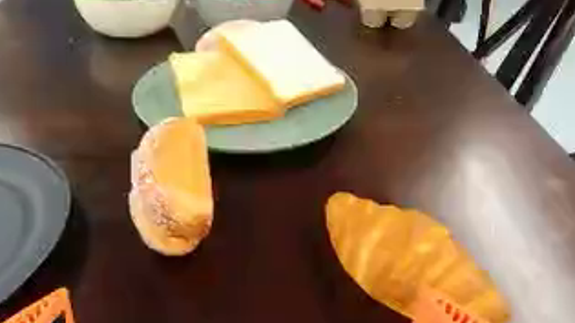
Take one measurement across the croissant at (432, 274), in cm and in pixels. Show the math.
Actual span ≈ 13.5 cm
Endpoints: (326, 214), (508, 318)
Apparent span = √((508 - 326)² + (318 - 214)²) = 210 px
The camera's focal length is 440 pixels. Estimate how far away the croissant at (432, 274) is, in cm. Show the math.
Distance from the camera = focal length × actual span / apparent span = 440 × 13.5 / 210 = 28.3 cm
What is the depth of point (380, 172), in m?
0.41
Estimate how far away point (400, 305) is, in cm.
28.6
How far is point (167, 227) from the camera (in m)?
0.30
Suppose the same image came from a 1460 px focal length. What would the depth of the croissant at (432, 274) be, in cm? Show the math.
Distance from the camera = focal length × actual span / apparent span = 1460 × 13.5 / 210 = 93.9 cm
